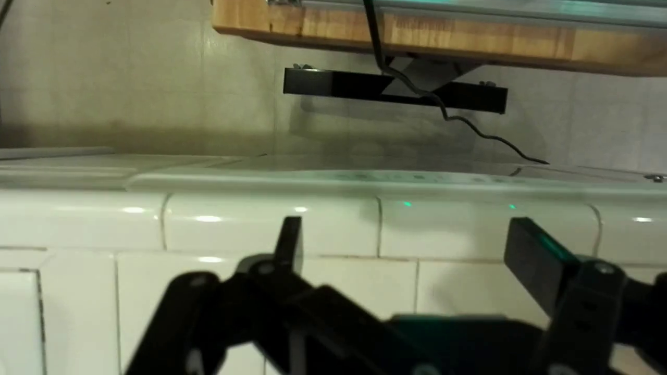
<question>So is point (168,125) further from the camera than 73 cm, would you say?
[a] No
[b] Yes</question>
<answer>[b] Yes</answer>
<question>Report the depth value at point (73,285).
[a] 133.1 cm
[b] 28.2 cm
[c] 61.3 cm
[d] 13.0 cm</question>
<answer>[b] 28.2 cm</answer>
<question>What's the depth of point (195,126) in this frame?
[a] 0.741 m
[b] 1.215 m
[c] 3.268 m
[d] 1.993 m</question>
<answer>[b] 1.215 m</answer>
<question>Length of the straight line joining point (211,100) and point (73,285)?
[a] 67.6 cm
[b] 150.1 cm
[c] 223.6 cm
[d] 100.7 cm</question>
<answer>[d] 100.7 cm</answer>
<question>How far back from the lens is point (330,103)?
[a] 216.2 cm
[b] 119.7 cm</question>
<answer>[b] 119.7 cm</answer>
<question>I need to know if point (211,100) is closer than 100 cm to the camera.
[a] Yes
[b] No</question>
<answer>[b] No</answer>
